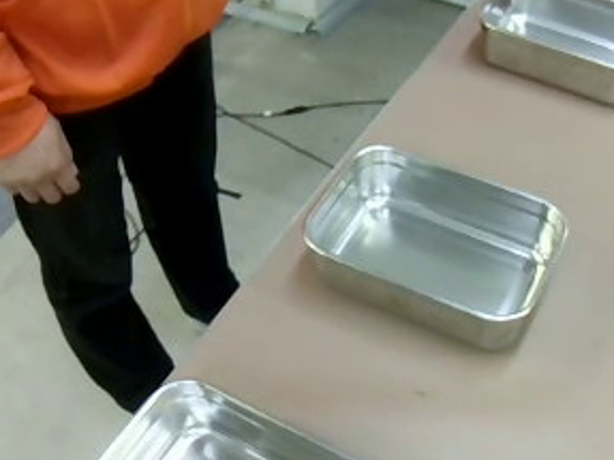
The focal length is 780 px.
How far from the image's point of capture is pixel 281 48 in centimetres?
234.8

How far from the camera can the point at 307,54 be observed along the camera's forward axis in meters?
2.31

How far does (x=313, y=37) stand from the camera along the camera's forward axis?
93.25 inches

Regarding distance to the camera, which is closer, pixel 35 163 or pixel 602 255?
pixel 602 255

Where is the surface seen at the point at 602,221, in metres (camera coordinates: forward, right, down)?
(0.643, 0.256, -0.010)

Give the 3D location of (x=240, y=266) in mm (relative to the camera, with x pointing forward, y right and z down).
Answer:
(1796, -154, 83)

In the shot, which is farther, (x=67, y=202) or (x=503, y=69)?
(x=67, y=202)

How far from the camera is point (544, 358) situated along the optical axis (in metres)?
0.56

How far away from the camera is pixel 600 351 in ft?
1.82

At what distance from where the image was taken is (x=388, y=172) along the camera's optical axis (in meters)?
0.63

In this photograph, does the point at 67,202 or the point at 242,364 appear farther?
the point at 67,202

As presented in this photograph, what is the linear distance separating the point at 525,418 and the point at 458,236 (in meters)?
0.17

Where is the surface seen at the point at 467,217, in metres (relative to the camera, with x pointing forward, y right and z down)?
(0.620, 0.130, -0.011)

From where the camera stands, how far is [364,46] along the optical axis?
7.616 ft

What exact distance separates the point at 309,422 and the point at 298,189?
4.693ft

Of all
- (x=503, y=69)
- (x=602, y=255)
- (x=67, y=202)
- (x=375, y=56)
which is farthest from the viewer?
(x=375, y=56)

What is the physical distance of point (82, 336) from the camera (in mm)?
1269

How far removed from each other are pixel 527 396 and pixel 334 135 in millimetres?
1576

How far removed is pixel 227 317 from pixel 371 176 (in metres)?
0.17

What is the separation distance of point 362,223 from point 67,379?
1.18 metres

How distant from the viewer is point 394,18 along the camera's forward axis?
2.42 metres

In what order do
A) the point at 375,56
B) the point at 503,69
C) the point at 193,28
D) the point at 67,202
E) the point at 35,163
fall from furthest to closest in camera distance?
the point at 375,56, the point at 67,202, the point at 193,28, the point at 503,69, the point at 35,163

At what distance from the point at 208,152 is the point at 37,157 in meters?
0.45
